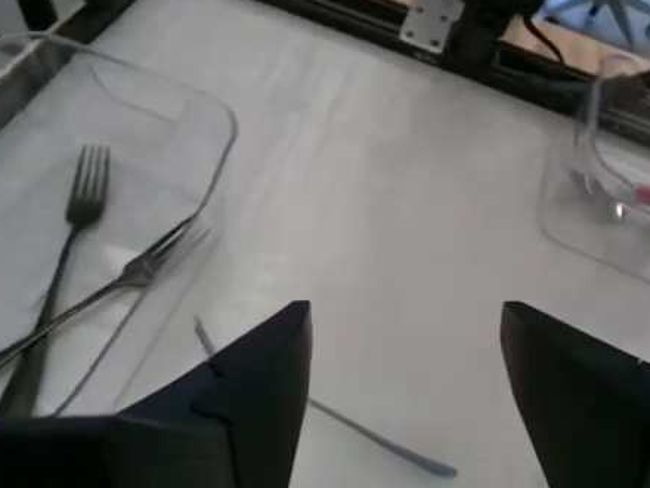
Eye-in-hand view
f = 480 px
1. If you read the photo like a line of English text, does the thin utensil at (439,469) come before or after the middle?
After.
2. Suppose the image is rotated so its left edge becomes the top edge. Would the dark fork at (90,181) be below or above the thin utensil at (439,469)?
Above.
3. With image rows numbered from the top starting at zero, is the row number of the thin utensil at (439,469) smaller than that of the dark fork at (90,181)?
No.
